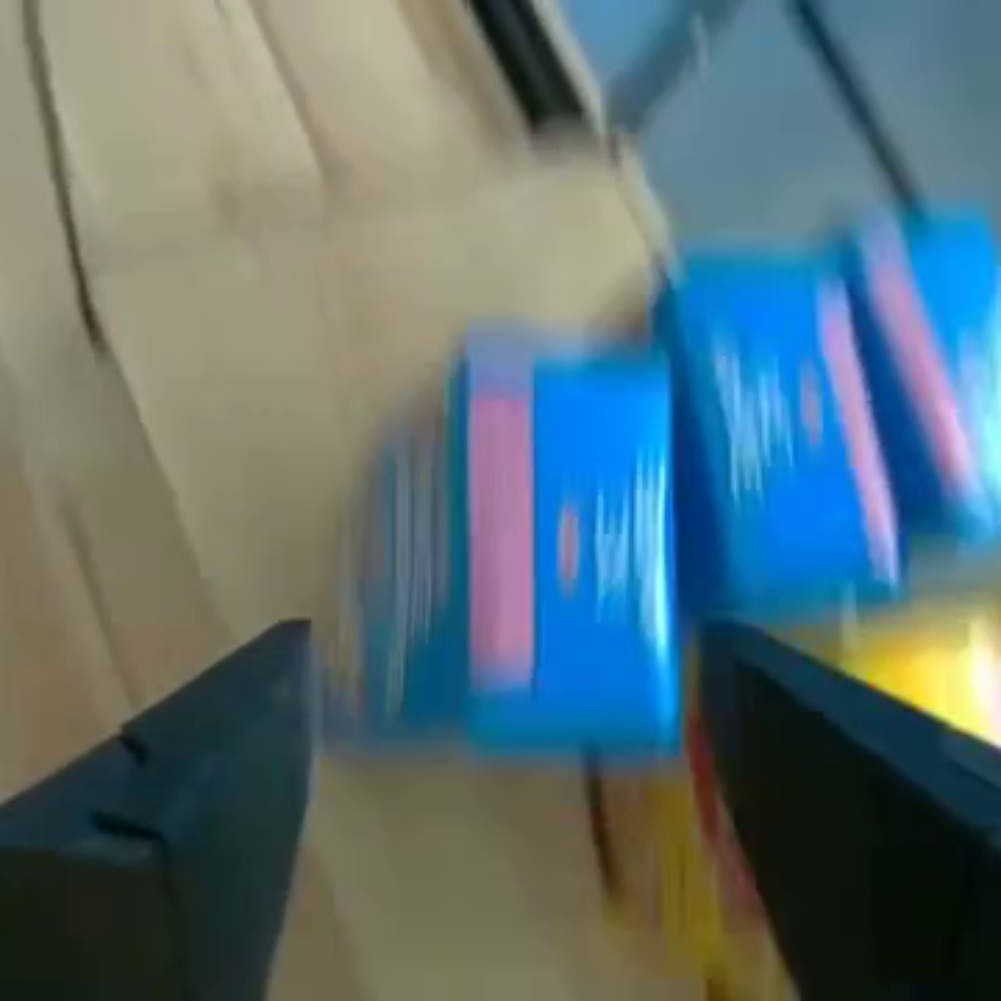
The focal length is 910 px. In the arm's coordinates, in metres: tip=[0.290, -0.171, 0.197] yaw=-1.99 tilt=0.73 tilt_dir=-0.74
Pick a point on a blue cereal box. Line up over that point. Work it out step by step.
Blue cereal box: at (507, 615)
Going straight down, the gripper lands at: (413, 703)
Error right in the picture ≈ 0.012 m
Error up in the picture ≈ 0.013 m
Picture right, in the arm's axes = (cos(yaw), sin(yaw)) = (cos(-1.99), sin(-1.99)) = (-0.407, -0.913)
Picture up, in the arm's axes = (-sin(yaw), cos(yaw)) = (0.913, -0.407)
Move = error right × picture right + error up × picture up = 0.012 × (-0.407, -0.913) + 0.013 × (0.913, -0.407) = (0.007, -0.016) m
Target = tip + move = (0.290, -0.171) + (0.007, -0.016) = (0.297, -0.187) m
Length of the move = √(0.007² + (-0.016)²) = 0.017 m
Lined up to begin with (within 0.02 m)? 0.017 < 0.02, so yes
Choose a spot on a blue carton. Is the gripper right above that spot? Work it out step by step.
Blue carton: at (785, 496)
Going straight down, the gripper lands at: (413, 703)
Error right in the picture ≈ 0.069 m
Error up in the picture ≈ 0.039 m
Picture right, in the arm's axes = (cos(yaw), sin(yaw)) = (cos(-1.99), sin(-1.99)) = (-0.407, -0.913)
Picture up, in the arm's axes = (-sin(yaw), cos(yaw)) = (0.913, -0.407)
Move = error right × picture right + error up × picture up = 0.069 × (-0.407, -0.913) + 0.039 × (0.913, -0.407) = (0.008, -0.079) m
Target = tip + move = (0.290, -0.171) + (0.008, -0.079) = (0.298, -0.250) m
Length of the move = √(0.008² + (-0.079)²) = 0.079 m
Lined up (within 0.02 m)? 0.079 ≥ 0.02, so no
